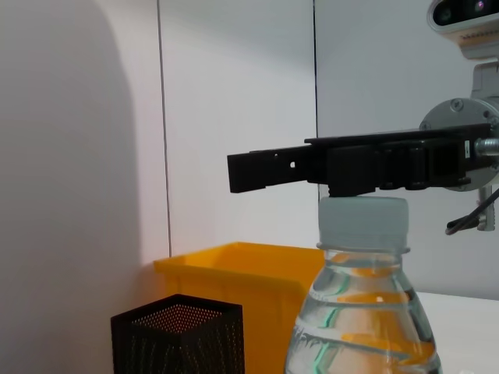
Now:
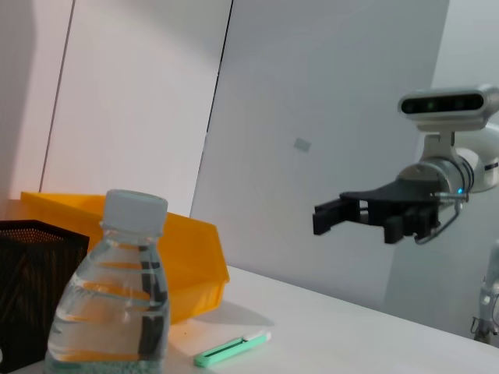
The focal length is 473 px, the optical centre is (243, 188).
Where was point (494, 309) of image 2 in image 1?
out of view
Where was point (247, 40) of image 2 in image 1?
[338, 35]
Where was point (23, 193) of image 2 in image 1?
[155, 263]
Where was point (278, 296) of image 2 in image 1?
[454, 314]
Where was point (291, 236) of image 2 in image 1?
[446, 238]
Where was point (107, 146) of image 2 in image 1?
[223, 189]
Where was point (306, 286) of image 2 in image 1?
[479, 293]
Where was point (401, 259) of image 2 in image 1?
out of view
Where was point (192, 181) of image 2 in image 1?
[313, 201]
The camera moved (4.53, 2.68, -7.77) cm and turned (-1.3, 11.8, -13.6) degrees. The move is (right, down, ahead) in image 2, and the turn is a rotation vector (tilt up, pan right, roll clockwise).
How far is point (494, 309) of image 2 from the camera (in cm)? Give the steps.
Match in image 1: out of view, so can't triangulate
Depth ≈ 201.8 cm
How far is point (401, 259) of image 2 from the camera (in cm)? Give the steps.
Match in image 1: out of view, so can't triangulate
Depth ≈ 246.5 cm
